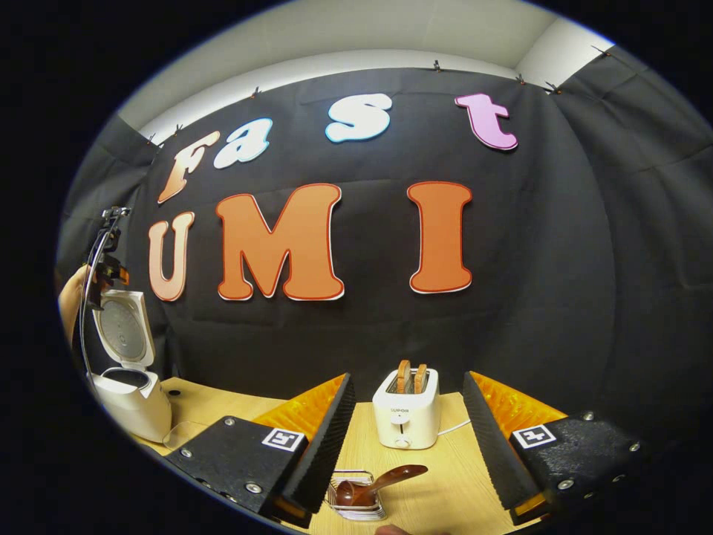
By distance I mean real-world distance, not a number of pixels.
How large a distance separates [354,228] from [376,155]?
219mm

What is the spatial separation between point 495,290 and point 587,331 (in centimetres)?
35.4

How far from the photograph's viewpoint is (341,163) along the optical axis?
0.54 m

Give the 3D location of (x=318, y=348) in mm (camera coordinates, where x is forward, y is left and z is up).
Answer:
(581, 104, -233)

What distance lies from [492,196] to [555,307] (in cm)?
40.3

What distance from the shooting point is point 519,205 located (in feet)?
1.70

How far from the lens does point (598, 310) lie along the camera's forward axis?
40.6cm

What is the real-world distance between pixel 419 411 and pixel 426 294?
12.00 inches

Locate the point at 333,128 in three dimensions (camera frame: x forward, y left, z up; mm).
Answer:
(556, 84, 431)

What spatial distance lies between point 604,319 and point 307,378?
0.89 metres

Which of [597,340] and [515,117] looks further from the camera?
[515,117]

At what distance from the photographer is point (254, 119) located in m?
0.59

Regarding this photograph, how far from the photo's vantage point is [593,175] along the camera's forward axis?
45.7 cm

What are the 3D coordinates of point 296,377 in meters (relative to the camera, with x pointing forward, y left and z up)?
(0.597, 0.184, -0.345)

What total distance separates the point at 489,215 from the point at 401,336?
0.41 meters

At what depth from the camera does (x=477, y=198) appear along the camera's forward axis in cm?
52.3

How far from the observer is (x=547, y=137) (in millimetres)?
490

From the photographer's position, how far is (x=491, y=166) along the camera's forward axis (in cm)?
51.6

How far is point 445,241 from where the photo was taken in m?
0.54

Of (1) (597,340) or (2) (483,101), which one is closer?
(1) (597,340)
